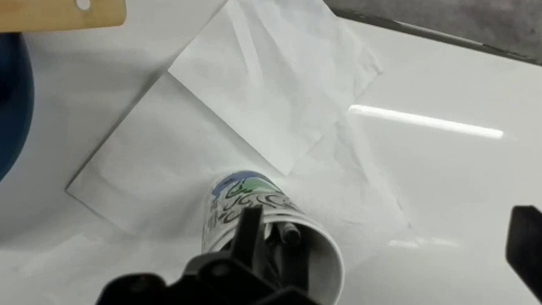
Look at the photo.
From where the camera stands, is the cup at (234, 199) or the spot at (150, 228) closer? cup at (234, 199)
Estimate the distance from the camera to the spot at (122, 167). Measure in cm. 35.1
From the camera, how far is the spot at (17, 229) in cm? 35.0
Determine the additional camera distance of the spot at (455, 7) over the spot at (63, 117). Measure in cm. 100.6
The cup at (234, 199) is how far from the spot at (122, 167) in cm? 9.8
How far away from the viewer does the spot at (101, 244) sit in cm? 36.7
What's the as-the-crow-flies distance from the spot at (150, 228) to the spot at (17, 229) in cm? 9.3
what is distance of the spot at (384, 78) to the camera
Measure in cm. 37.6
